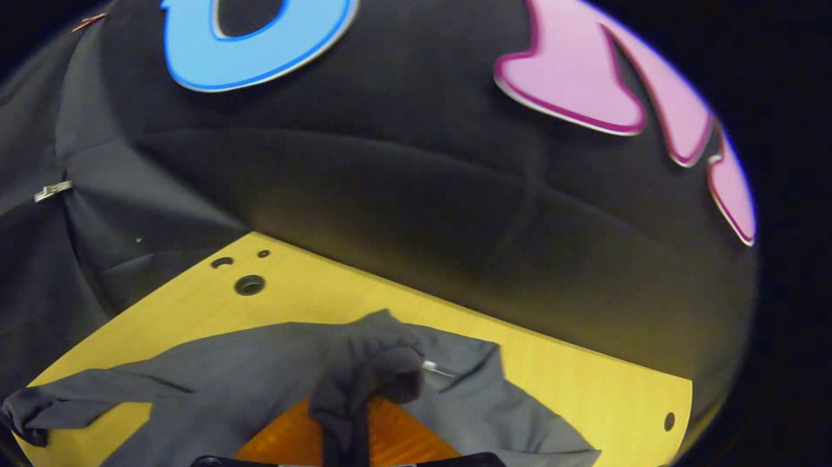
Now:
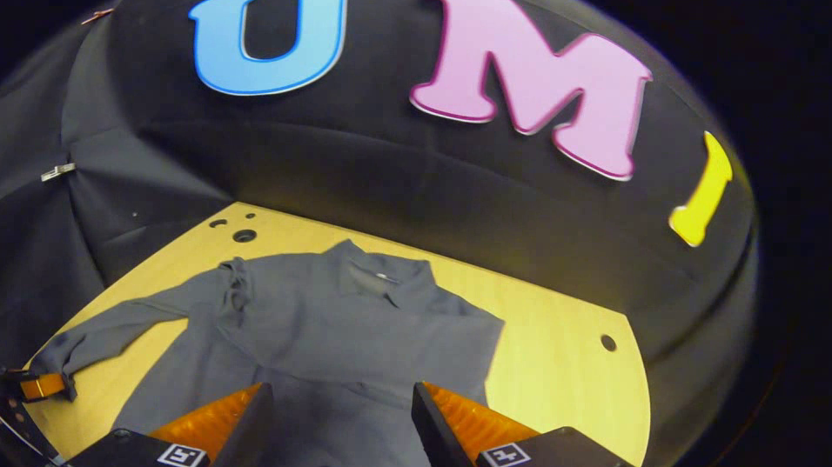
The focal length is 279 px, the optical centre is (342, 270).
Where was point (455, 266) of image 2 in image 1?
[530, 343]
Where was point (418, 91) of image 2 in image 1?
[509, 67]
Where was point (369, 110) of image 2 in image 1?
[422, 99]
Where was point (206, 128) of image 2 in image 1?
[197, 140]
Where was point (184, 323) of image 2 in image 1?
[154, 412]
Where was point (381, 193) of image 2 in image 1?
[442, 241]
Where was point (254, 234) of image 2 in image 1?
[266, 280]
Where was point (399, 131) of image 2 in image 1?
[476, 143]
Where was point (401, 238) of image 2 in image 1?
[462, 300]
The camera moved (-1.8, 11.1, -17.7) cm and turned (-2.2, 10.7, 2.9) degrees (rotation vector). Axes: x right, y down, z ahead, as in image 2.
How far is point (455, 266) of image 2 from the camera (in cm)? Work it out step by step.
Match in image 1: (530, 343)
Lens distortion: too large to triangulate
Estimated depth ≈ 58.3 cm
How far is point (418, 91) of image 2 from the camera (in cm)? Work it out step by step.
Match in image 1: (509, 67)
Lens distortion: too large to triangulate
Estimated depth ≈ 31.4 cm
